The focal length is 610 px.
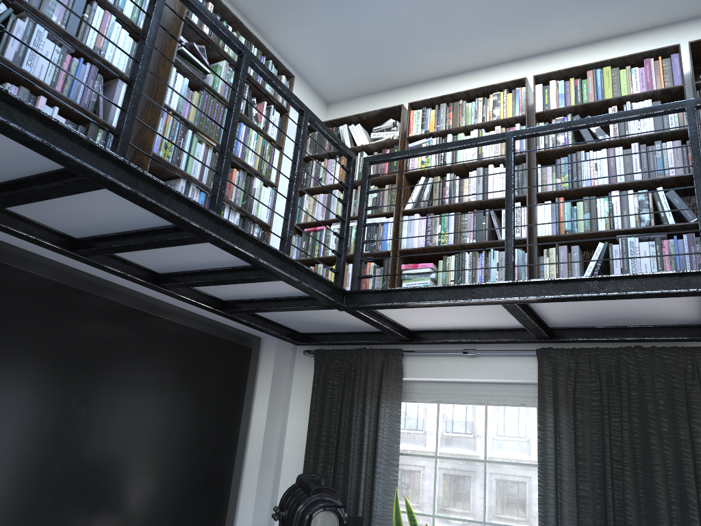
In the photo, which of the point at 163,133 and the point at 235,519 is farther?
the point at 235,519

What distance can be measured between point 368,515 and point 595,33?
347cm

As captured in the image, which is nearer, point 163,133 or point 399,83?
point 163,133

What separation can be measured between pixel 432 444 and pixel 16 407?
241 centimetres

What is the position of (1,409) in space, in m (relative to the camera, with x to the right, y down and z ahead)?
(-1.54, 0.75, 2.67)

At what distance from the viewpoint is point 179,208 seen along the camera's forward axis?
2.30 m

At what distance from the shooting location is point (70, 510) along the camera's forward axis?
292cm

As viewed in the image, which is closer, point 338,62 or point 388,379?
point 388,379

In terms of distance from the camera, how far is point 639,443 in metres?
3.15

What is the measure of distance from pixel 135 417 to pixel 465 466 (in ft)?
6.51

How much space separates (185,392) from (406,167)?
2089 millimetres

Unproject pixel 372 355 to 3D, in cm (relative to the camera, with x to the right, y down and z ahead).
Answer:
(15, 78, 406)

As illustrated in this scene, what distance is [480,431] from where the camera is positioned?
378 cm

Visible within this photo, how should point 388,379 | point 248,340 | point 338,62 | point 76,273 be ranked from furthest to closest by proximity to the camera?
point 338,62
point 248,340
point 388,379
point 76,273

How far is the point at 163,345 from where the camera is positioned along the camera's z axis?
3520 mm

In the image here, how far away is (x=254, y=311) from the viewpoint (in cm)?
363

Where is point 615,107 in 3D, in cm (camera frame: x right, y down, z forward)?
(161, -80, 368)

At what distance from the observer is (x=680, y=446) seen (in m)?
3.02

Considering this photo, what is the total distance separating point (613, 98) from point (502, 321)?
151 cm

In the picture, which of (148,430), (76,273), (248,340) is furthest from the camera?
(248,340)

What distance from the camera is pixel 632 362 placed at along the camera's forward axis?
3.29 metres

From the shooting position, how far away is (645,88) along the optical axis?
11.9 ft

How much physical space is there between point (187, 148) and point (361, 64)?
1908mm
